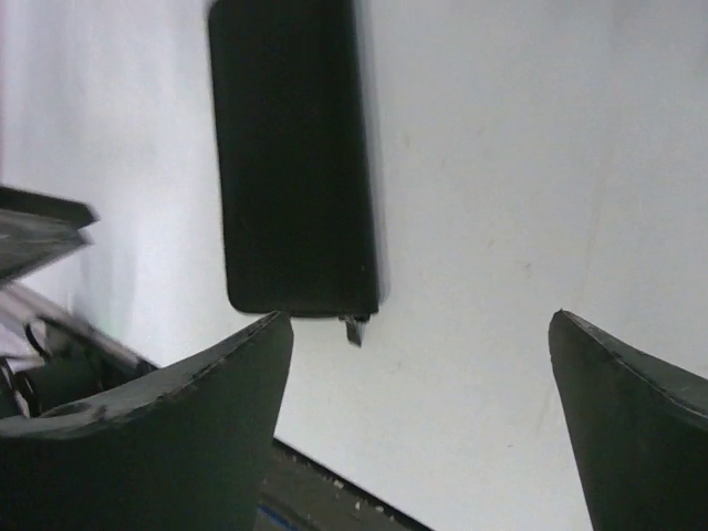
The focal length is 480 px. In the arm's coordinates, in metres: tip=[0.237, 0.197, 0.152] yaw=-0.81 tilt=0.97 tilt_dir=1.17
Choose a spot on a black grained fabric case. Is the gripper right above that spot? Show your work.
Black grained fabric case: pixel (299, 232)
Spot straight below the gripper: (540, 294)
Offset right in the image ≈ -0.165 m
Offset up in the image ≈ 0.037 m
Image right, in the arm's axes = (cos(yaw), sin(yaw)) = (cos(-0.81), sin(-0.81)) = (0.689, -0.724)
Image up, in the arm's axes = (-sin(yaw), cos(yaw)) = (0.724, 0.689)
Move = offset right * image right + offset up * image up = -0.165 * (0.689, -0.724) + 0.037 * (0.724, 0.689) = (-0.087, 0.145) m
Goal = tip + move = (0.237, 0.197) + (-0.087, 0.145) = (0.150, 0.342) m
Length of the move = sqrt((-0.087)^2 + 0.145^2) = 0.169 m
Lined up (within 0.02 m)? 0.169 >= 0.02, so no
